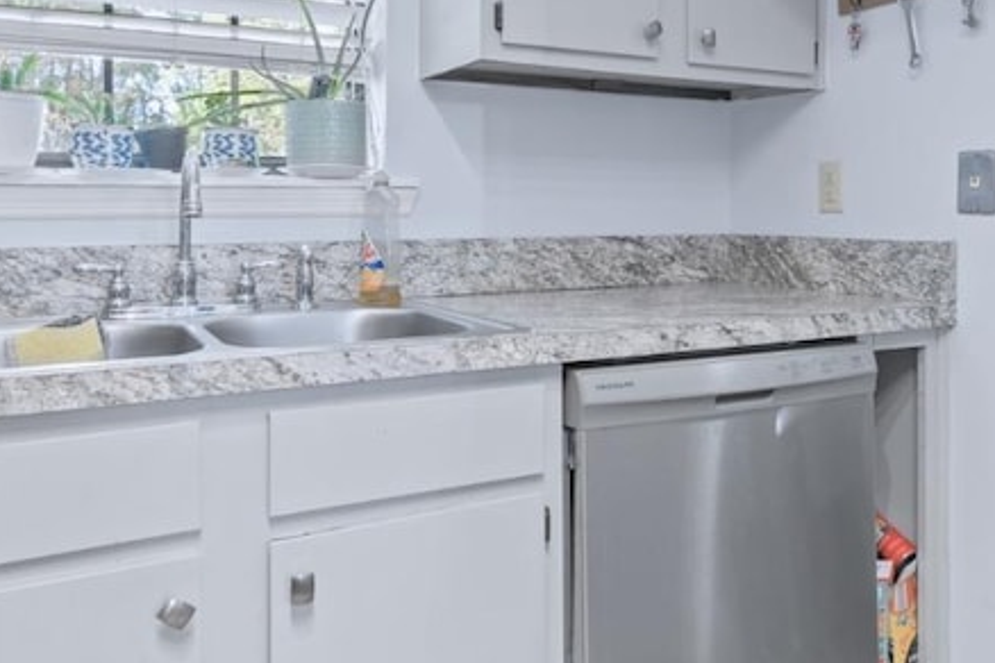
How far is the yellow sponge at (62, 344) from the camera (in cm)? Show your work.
Edges: (8, 348), (103, 338)
Real size ≈ 15.6 cm
Size in pixels = √((103 − 8)² + (348 − 338)²) = 96 px
Focal length ≈ 900 px
Depth = focal length × real size ÷ size in pixels = 900 × 15.6 ÷ 96 = 146.2 cm
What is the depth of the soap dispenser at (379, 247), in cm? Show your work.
Edges: (379, 172), (379, 306)
Real size ≈ 29.5 cm
Size in pixels = 306 − 172 = 134 px
Depth = focal length × real size ÷ size in pixels = 900 × 29.5 ÷ 134 = 198.1 cm
